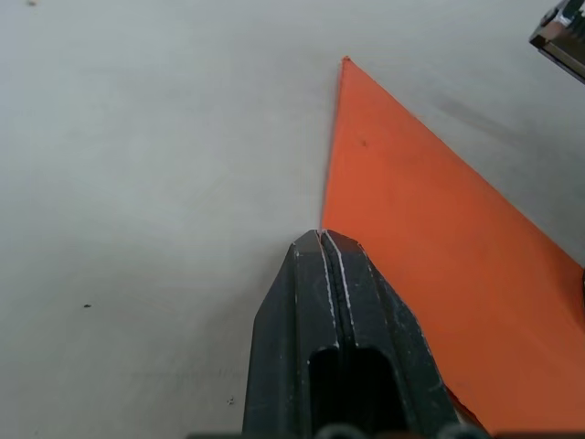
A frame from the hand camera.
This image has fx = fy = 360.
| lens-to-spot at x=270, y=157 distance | 11.8 cm. |
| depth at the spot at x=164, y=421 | 7.4 cm. |
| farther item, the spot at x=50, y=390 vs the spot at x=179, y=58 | The spot at x=179, y=58. |
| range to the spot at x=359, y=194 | 11.5 cm. |
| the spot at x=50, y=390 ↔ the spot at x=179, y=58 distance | 11.4 cm. |
